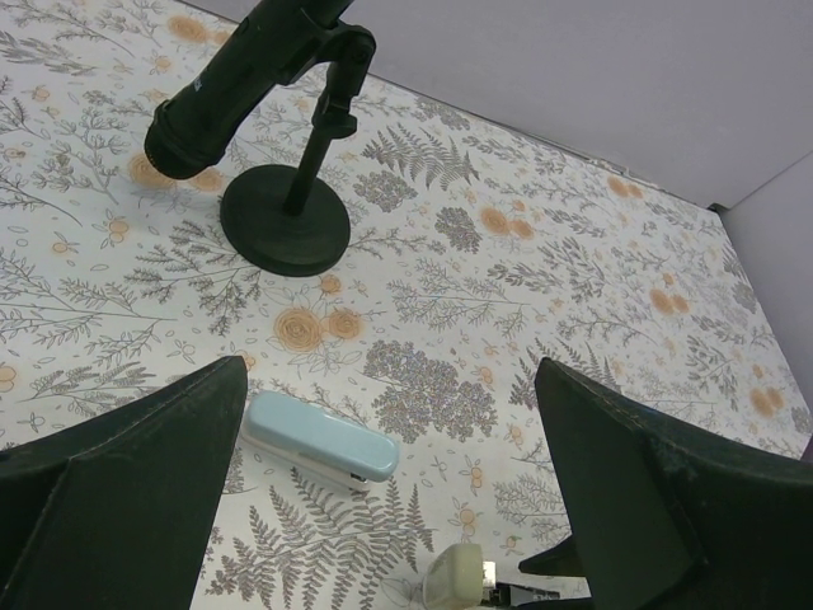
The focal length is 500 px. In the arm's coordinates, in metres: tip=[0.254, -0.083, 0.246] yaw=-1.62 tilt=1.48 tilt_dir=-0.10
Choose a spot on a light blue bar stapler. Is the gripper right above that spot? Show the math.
Light blue bar stapler: at (334, 447)
Spot straight below the gripper: (236, 512)
Gap right in the image ≈ 0.046 m
Gap up in the image ≈ 0.036 m
Image right, in the arm's axes = (cos(yaw), sin(yaw)) = (cos(-1.62), sin(-1.62)) = (-0.049, -0.999)
Image up, in the arm's axes = (-sin(yaw), cos(yaw)) = (0.999, -0.049)
Move = gap right · image right + gap up · image up = 0.046 · (-0.049, -0.999) + 0.036 · (0.999, -0.049) = (0.034, -0.048) m
Target = tip + move = (0.254, -0.083) + (0.034, -0.048) = (0.288, -0.131) m
Length of the move = √(0.034² + (-0.048)²) = 0.059 m
Lined up (within 0.02 m)? 0.059 ≥ 0.02, so no
